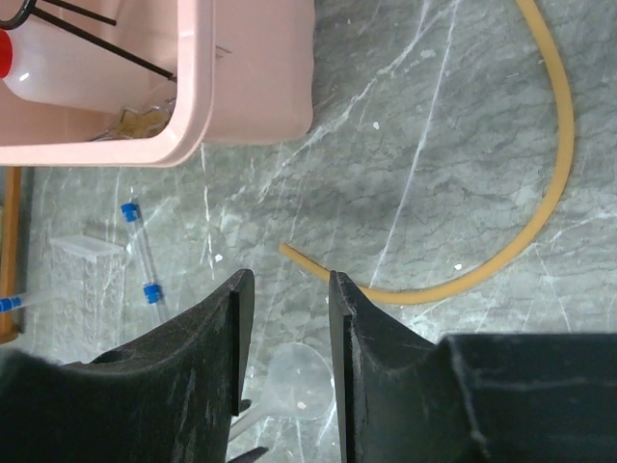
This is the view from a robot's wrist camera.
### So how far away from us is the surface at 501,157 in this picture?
approx. 9.7 inches

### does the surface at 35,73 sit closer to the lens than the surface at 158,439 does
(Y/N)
N

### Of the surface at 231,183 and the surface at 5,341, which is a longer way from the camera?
the surface at 5,341

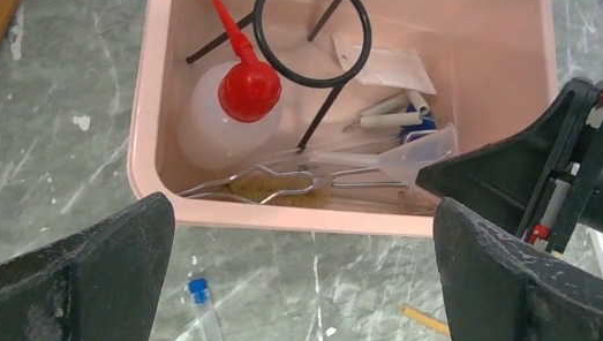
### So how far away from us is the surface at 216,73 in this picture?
approx. 12.5 inches

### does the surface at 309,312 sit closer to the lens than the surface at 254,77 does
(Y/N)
N

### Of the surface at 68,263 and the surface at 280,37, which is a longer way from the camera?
the surface at 280,37

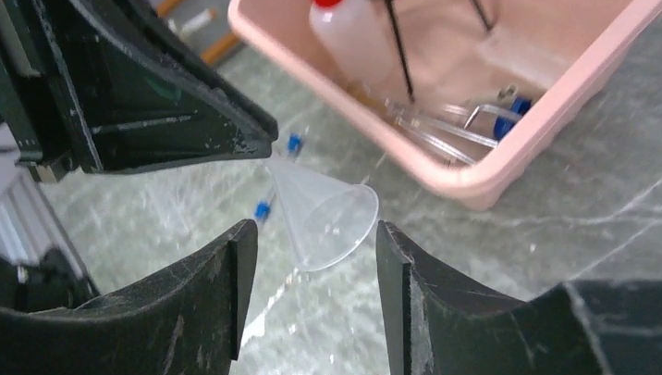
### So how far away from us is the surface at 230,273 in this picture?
approx. 4.5 inches

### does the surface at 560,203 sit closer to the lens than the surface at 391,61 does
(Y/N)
Y

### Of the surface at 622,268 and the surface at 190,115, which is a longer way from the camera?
the surface at 622,268

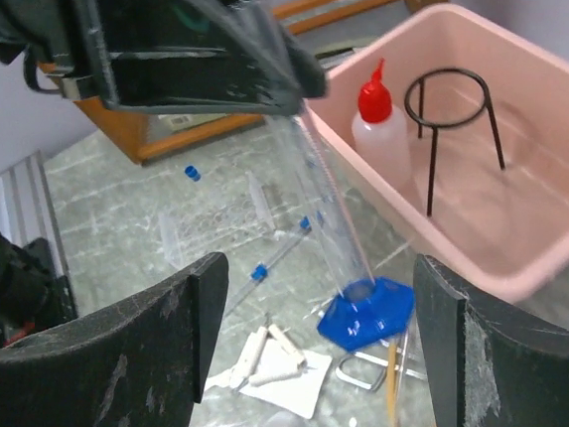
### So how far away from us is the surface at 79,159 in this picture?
approx. 29.3 inches

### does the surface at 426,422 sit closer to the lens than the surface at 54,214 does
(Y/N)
Y

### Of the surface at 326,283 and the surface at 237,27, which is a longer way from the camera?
the surface at 326,283

